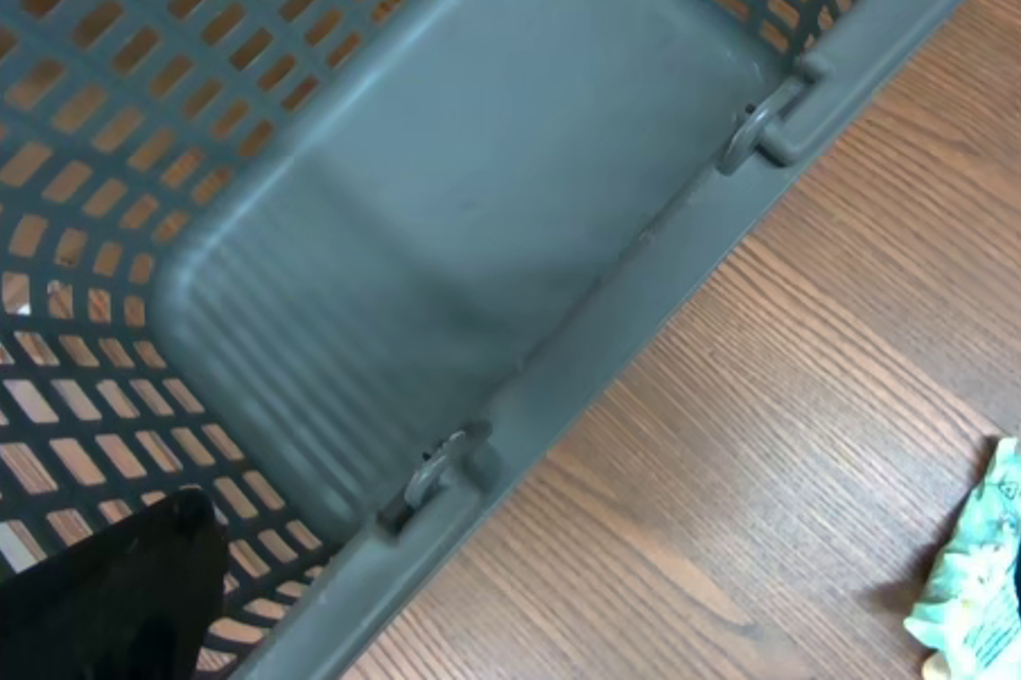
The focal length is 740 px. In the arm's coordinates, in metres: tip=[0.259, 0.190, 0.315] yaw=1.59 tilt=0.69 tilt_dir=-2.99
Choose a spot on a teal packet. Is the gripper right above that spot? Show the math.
Teal packet: pixel (961, 622)
Spot straight below the gripper: (645, 470)
Error right in the image ≈ 0.156 m
Error up in the image ≈ -0.071 m
Image right, in the arm's axes = (cos(yaw), sin(yaw)) = (cos(1.59), sin(1.59)) = (-0.019, 1.000)
Image up, in the arm's axes = (-sin(yaw), cos(yaw)) = (-1.000, -0.019)
Move = error right · image right + error up · image up = 0.156 · (-0.019, 1.000) + (-0.071) · (-1.000, -0.019) = (0.068, 0.157) m
New position = tip + move = (0.259, 0.190) + (0.068, 0.157) = (0.327, 0.347) m
Length of the move = √(0.068² + 0.157²) = 0.171 m
Lined up (within 0.02 m)? 0.171 ≥ 0.02, so no
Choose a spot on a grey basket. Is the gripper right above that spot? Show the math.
Grey basket: pixel (335, 136)
Spot straight below the gripper: (645, 470)
Error right in the image ≈ -0.188 m
Error up in the image ≈ 0.195 m
Image right, in the arm's axes = (cos(yaw), sin(yaw)) = (cos(1.59), sin(1.59)) = (-0.019, 1.000)
Image up, in the arm's axes = (-sin(yaw), cos(yaw)) = (-1.000, -0.019)
Move = error right · image right + error up · image up = -0.188 · (-0.019, 1.000) + 0.195 · (-1.000, -0.019) = (-0.191, -0.192) m
New position = tip + move = (0.259, 0.190) + (-0.191, -0.192) = (0.068, -0.002) m
Length of the move = √((-0.191)² + (-0.192)²) = 0.271 m
Lined up (within 0.02 m)? 0.271 ≥ 0.02, so no
